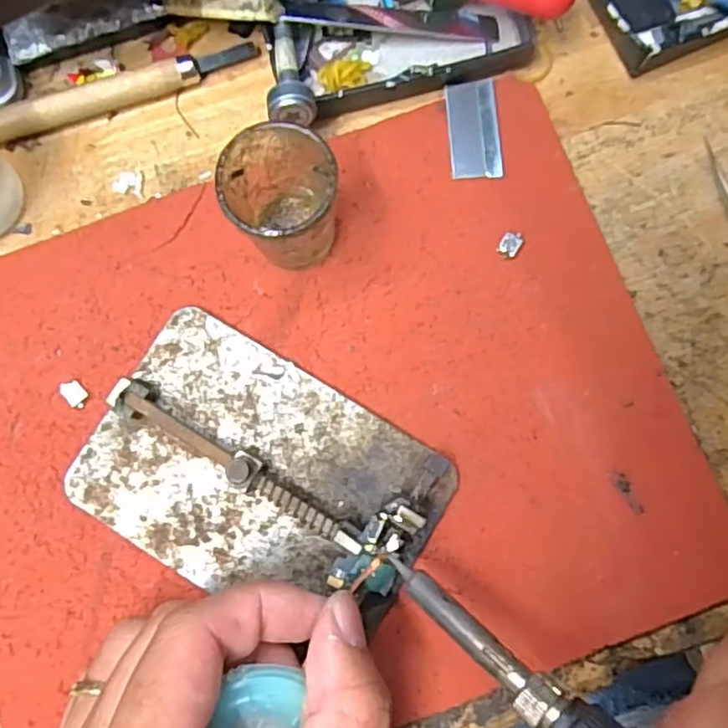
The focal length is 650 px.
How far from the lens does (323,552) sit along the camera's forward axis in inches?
8.65

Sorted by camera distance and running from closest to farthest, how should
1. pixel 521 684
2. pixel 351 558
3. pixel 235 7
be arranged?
pixel 521 684 → pixel 351 558 → pixel 235 7

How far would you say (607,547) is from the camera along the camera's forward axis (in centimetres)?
22.1

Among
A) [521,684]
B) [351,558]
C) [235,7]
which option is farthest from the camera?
[235,7]

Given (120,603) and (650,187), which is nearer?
(120,603)

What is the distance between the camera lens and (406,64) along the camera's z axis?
0.25 meters

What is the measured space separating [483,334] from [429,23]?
0.12 m

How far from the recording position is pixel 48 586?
223mm

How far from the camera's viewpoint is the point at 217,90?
0.835 feet

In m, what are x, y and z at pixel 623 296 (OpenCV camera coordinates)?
(0.095, -0.025, 0.236)

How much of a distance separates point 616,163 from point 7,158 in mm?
234

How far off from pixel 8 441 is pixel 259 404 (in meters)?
0.09

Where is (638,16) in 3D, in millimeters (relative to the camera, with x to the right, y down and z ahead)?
(106, -134, 250)

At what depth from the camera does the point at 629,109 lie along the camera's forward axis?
25.2 cm

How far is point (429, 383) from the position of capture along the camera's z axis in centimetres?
23.2

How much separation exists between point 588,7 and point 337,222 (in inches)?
5.27

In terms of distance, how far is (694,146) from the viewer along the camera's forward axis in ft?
0.81

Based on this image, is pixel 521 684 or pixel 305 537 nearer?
pixel 521 684

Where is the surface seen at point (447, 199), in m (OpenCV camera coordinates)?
(0.031, -0.061, 0.242)

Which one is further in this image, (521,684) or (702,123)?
(702,123)

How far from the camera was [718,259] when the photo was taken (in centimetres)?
24.1

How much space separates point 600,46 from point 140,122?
0.18 m

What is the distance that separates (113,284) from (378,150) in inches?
4.37
